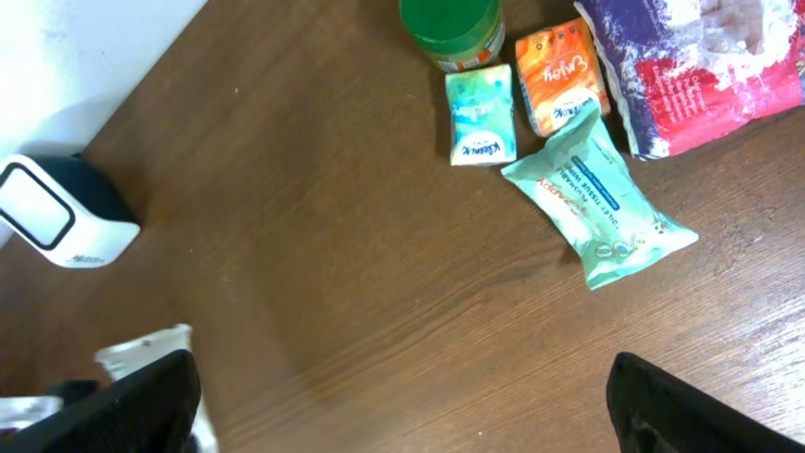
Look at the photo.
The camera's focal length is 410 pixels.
Sweeping a sheet leftward across the whole view, which ends up covered first: the packet near <621, 234> or the green-lidded jar?
Answer: the packet
For a person standing opposite the camera and facing it, which side of the packet near <621, 234> is the green-lidded jar on from their point of view, right or left?
Answer: right
Sweeping your gaze down the frame from its upper edge, which would you notice first, the packet near <621, 234> or the green-lidded jar?
Answer: the green-lidded jar
